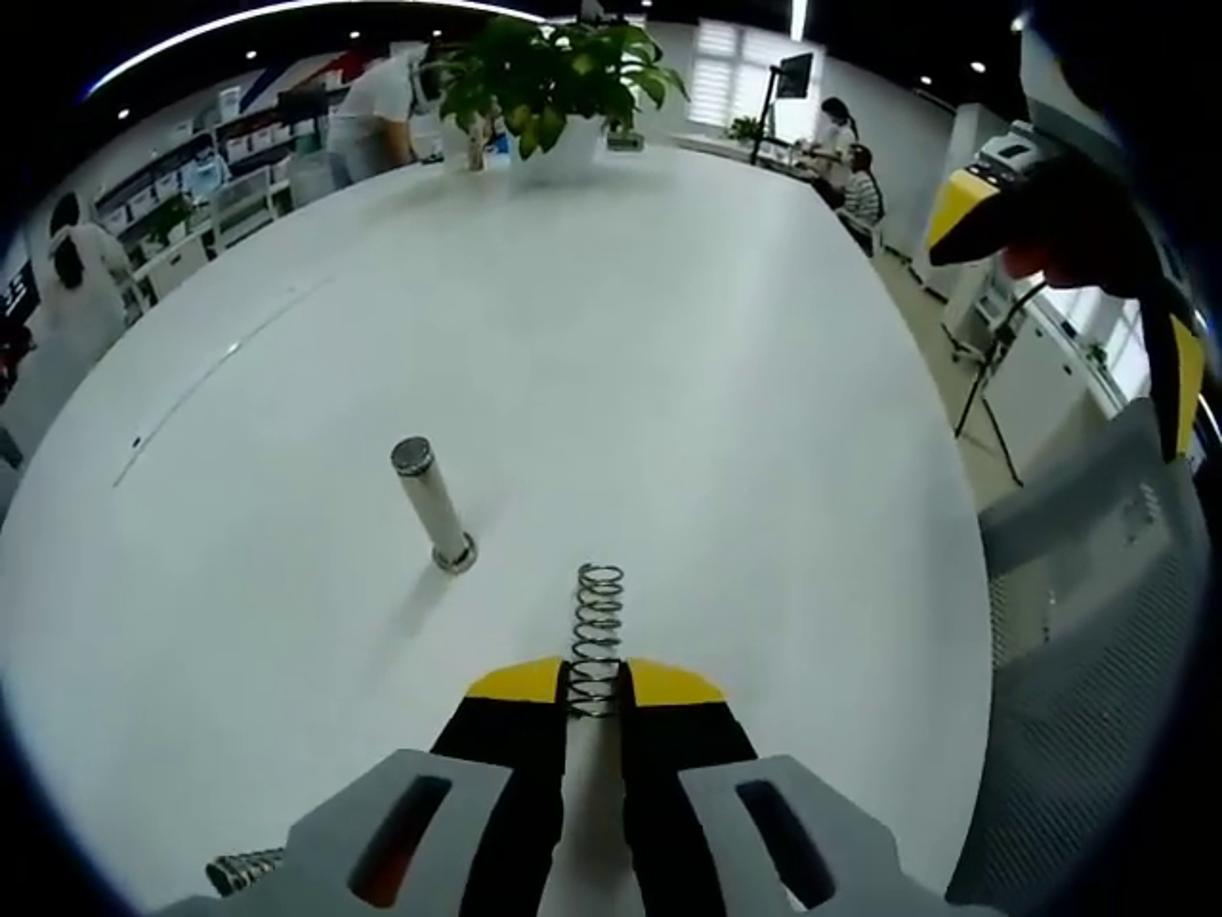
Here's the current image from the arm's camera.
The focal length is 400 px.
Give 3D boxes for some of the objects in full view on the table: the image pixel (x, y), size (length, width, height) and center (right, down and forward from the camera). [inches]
- silver metal cylinder: [415, 465]; [0.5, 0.5, 2.3]; [-2.1, 0.7, 4.6] in

